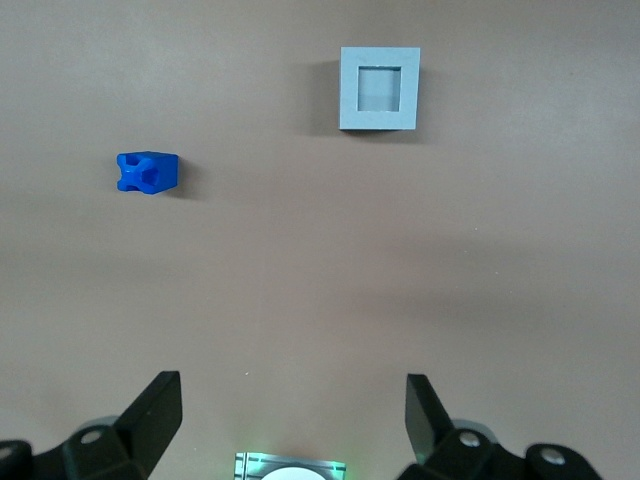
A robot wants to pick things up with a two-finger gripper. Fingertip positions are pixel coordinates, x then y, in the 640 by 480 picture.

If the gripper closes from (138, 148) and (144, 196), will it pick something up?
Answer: Yes

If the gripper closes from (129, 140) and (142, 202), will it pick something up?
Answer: Yes

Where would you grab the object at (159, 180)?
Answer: [[128, 196], [157, 148]]

